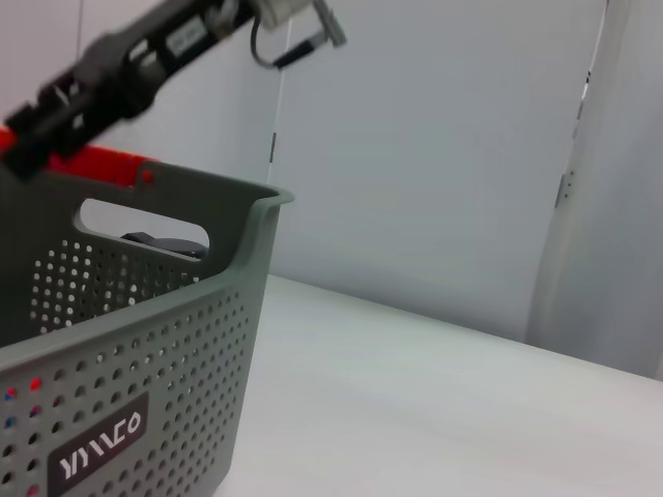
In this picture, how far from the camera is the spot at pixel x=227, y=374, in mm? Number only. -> 360
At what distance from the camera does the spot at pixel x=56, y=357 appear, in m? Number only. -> 0.217
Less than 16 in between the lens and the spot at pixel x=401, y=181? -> no
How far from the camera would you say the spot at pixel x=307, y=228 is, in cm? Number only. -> 92.6
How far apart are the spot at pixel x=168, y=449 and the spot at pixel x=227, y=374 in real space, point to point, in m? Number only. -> 0.062
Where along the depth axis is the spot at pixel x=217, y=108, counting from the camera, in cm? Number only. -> 75.7
